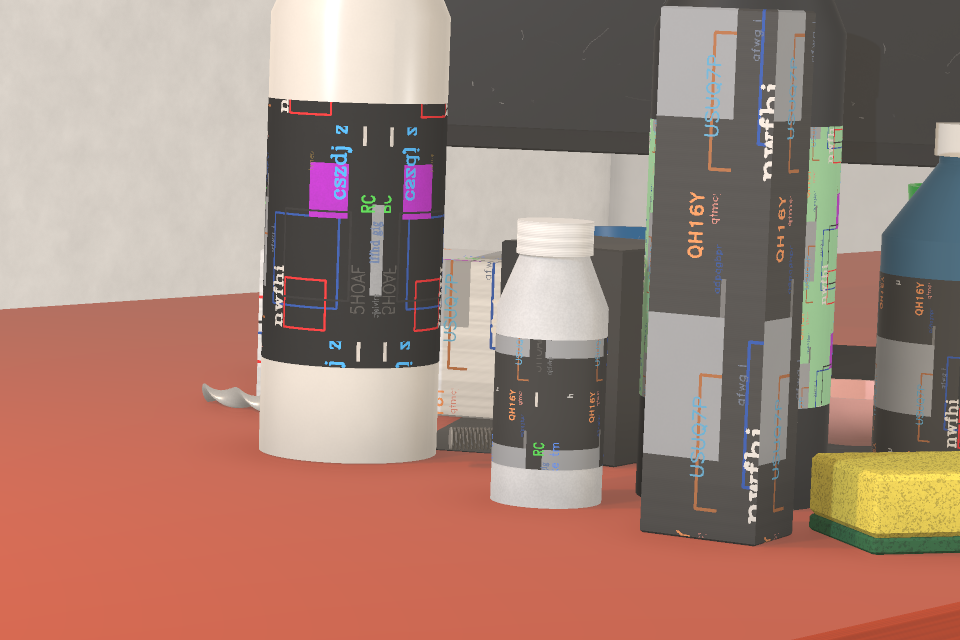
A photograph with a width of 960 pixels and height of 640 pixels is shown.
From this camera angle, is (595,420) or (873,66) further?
(873,66)

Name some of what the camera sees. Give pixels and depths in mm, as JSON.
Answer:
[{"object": "box", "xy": [727, 273], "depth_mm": 1140}]

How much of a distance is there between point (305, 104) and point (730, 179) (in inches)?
9.20

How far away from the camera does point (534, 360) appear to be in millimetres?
1207

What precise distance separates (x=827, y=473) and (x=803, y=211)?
99 mm

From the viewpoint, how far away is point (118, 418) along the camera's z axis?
1.424 metres

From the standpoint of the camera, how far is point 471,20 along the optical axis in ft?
5.514

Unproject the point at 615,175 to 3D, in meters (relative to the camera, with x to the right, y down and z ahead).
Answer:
(0.234, -0.249, 5.415)

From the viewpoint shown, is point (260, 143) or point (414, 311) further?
point (260, 143)

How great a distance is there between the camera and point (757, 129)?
1.130m

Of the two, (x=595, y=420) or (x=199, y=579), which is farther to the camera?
(x=595, y=420)

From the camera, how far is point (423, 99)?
4.284 feet

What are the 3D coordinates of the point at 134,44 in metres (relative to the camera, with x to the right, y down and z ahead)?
(-0.486, -0.388, 4.421)

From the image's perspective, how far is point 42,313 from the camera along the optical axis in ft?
6.135

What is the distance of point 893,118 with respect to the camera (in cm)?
164.9

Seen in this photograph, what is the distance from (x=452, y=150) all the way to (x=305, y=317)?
3750 mm

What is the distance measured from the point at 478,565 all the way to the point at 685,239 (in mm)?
151

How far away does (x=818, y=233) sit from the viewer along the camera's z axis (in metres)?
1.223
